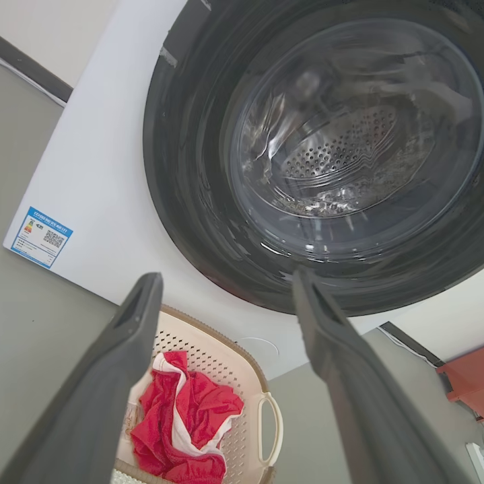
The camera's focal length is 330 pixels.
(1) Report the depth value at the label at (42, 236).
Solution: About 21.7 in from the camera.
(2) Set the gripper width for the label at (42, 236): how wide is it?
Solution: About 2.8 in.
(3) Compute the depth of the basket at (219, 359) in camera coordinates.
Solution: Approximately 24.0 in.
